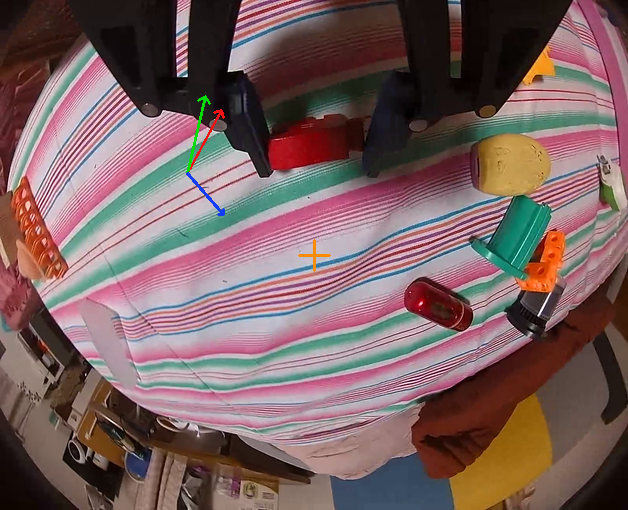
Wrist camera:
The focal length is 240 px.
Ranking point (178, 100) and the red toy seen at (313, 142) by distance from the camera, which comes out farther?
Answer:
I think the red toy seen at (313, 142).
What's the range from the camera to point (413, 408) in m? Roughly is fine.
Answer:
Approximately 0.28 m.
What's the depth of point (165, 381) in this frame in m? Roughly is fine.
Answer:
Approximately 0.26 m.
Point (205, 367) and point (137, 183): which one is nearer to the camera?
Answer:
Closer: point (137, 183)
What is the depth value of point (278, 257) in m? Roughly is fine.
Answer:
Roughly 0.18 m from the viewpoint.
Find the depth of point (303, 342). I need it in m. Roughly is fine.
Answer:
Close to 0.21 m.
